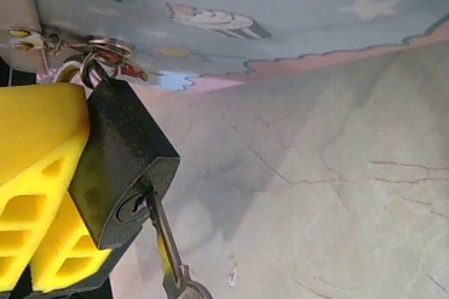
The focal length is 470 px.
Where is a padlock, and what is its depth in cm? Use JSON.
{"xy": [131, 159], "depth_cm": 10.1}
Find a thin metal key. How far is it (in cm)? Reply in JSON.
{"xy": [189, 298], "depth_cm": 9.3}
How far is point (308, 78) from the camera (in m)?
0.15
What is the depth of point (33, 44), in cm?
11.8
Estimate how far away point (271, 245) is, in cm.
16.6
